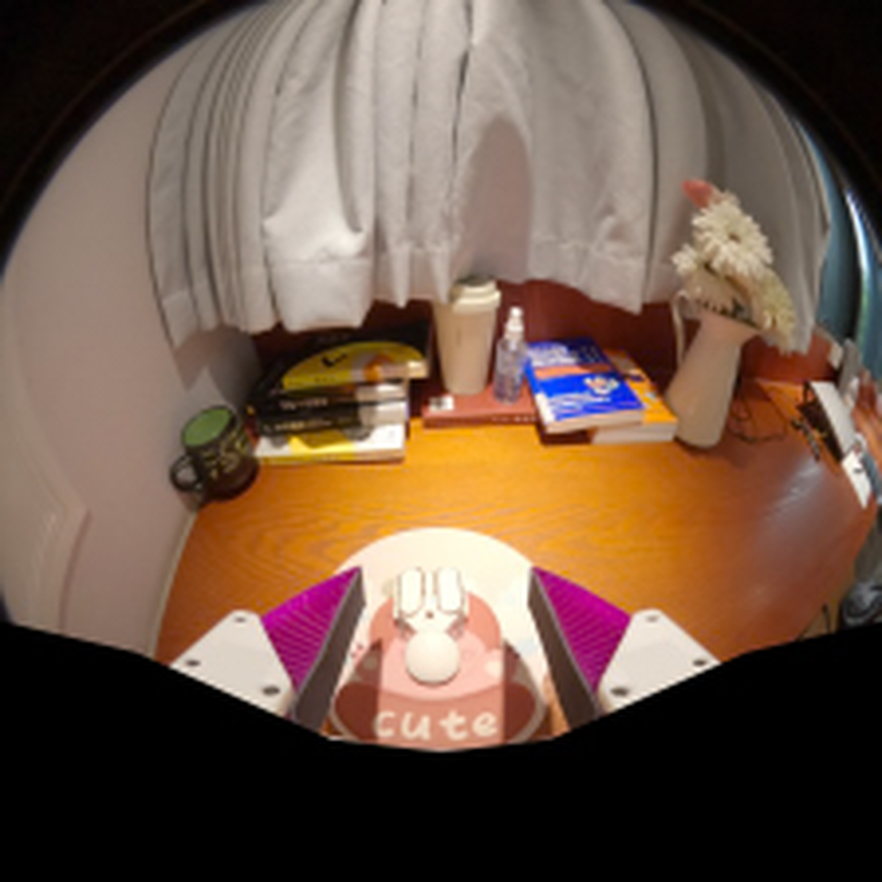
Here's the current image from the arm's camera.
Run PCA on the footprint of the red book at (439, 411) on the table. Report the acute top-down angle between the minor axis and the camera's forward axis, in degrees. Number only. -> 2
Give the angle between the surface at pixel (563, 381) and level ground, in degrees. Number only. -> 6
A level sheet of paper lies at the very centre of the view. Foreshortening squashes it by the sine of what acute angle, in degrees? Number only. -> 42
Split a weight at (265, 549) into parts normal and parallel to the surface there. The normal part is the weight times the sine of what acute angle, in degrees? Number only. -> 90
